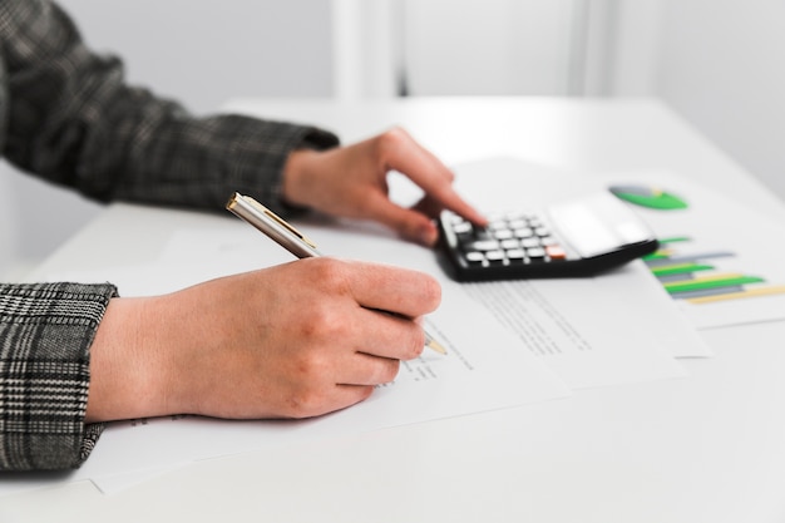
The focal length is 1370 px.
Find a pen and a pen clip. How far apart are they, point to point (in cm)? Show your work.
Pen: at (286, 235), depth ≈ 61.5 cm
Pen clip: at (271, 217), depth ≈ 60.3 cm
Offset across the image ≈ 0.9 cm
Depth offset = 61.5 - 60.3 = 1.2 cm
Distance = sqrt(offset across the image^2 + depth offset^2) = sqrt(0.9^2 + 1.2^2) = 1.5 cm
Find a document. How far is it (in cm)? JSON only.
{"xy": [554, 315], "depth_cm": 69.5}
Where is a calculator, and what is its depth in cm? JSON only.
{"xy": [546, 241], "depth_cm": 75.5}
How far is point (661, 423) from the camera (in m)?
0.604
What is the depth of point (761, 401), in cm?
62.2
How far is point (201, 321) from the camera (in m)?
0.609
